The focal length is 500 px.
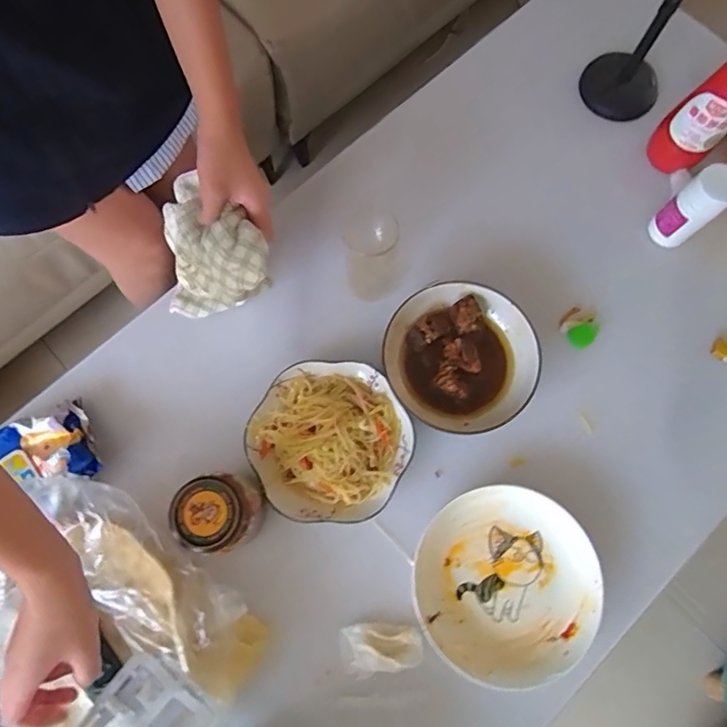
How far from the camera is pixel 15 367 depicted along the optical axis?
1.040m

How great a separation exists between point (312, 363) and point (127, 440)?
0.254 meters

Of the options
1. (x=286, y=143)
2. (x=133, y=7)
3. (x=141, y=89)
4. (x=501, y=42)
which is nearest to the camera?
(x=133, y=7)

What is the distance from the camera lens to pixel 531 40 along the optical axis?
31.81 inches

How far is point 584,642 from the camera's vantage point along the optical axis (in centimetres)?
53.8

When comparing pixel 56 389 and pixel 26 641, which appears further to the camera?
pixel 56 389

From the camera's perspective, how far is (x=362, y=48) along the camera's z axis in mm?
1054

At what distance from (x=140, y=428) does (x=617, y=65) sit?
2.786 ft

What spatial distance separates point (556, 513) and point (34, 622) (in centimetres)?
50.5

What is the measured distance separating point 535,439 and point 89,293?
0.924 meters

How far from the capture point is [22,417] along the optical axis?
1.946 ft

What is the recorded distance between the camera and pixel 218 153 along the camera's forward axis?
1.445ft

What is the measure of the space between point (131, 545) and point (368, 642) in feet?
0.919

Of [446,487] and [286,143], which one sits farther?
[286,143]

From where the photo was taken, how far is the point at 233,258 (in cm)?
45.7

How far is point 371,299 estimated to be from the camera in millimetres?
668

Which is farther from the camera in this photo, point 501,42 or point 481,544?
point 501,42

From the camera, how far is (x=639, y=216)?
701 millimetres

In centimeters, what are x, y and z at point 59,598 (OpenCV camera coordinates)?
(-22.3, 17.3, 36.5)

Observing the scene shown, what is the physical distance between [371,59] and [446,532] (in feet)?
3.332

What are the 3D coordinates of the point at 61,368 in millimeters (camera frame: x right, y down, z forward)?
(-668, 11, 1096)

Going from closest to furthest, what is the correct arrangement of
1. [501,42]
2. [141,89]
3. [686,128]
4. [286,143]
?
[141,89], [686,128], [501,42], [286,143]

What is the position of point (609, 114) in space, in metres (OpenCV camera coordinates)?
(0.363, -0.367, 0.731)
